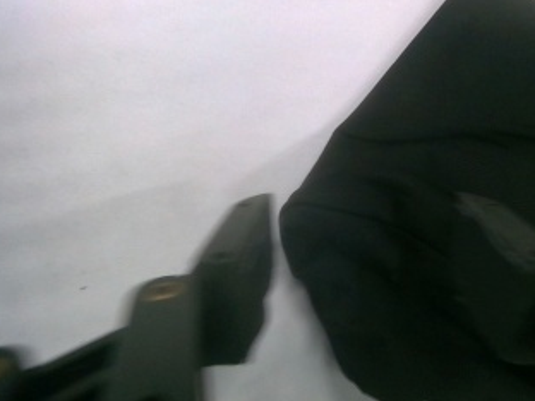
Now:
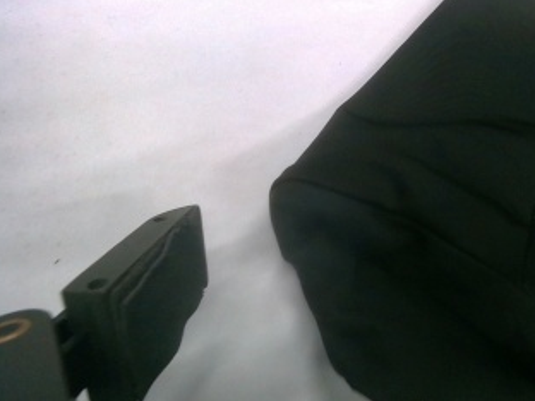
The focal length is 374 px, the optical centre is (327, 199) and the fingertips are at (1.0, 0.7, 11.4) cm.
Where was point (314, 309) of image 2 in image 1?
[324, 320]
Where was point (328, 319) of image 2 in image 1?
[337, 329]
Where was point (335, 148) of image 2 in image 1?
[336, 166]
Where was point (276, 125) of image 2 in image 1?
[280, 147]
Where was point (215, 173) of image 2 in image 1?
[224, 199]
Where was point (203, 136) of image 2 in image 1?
[211, 160]
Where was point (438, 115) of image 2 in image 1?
[431, 128]
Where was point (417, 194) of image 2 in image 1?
[414, 206]
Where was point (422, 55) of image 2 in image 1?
[415, 68]
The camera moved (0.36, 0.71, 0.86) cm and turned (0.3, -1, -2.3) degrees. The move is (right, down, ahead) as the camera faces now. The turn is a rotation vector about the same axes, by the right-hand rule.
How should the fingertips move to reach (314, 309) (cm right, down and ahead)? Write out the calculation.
Same point in image 1: (324, 320)
Lens distortion: small
Without the rotation = (324, 320) rotated by (-0.3, 1, 2.3) degrees = (326, 322)
Parallax in y = 322 - 309 = 13 px
Pixels from centre = 322 - 199 = 123 px
Depth = (focal length * move down - pixels from centre * move ahead) / parallax = (374 * 0.71 - 123 * 0.86) / 13 = (265.54 - 105.78) / 13 = 159.76 / 13 = 12.3 cm
Right of the camera = (x - centre x) * depth / focal length = (314 - 327) * 12.3 / 374 = -0.4 cm
Down from the camera = (y - centre y) * depth / focal length = (309 - 199) * 12.3 / 374 = 3.6 cm
From the fingertips = (right, down, depth) - fingertips = (-0.4, 3.6, 12.3) - (1.0, 0.7, 11.4) = (-1.4, 2.9, 0.9) cm
If I closed now, would that point be between the fingertips? no
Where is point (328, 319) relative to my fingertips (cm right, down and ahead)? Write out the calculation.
Same point in image 1: (337, 329)
Lens distortion: small
Without the rotation = (337, 329) rotated by (-0.3, 1, 2.3) degrees = (338, 332)
Parallax in y = 332 - 319 = 13 px
Pixels from centre = 332 - 199 = 133 px
Depth = (focal length * move down - pixels from centre * move ahead) / parallax = (374 * 0.71 - 133 * 0.86) / 13 = (265.54 - 114.38) / 13 = 151.16 / 13 = 11.6 cm
Right of the camera = (x - centre x) * depth / focal length = (328 - 327) * 11.6 / 374 = 0.0 cm
Down from the camera = (y - centre y) * depth / focal length = (319 - 199) * 11.6 / 374 = 3.7 cm
From the fingertips = (right, down, depth) - fingertips = (0.0, 3.7, 11.6) - (1.0, 0.7, 11.4) = (-1.0, 3.0, 0.2) cm
If I closed now, would that point be between the fingertips? no
